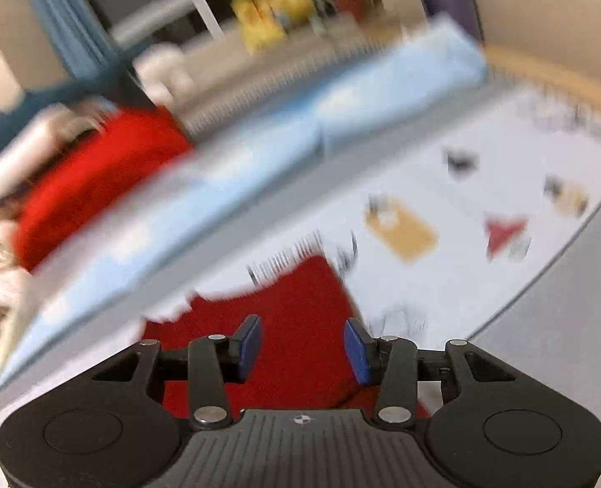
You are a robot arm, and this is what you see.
[INFO] camera-to-pixel (393, 3) distance: 1.030 m
[INFO] pixel (546, 176) distance to camera: 0.366 m
[INFO] far object pixel (358, 3) vs pixel (267, 145): pixel (358, 3)
[INFO] pixel (189, 95) depth (from camera): 1.074 m
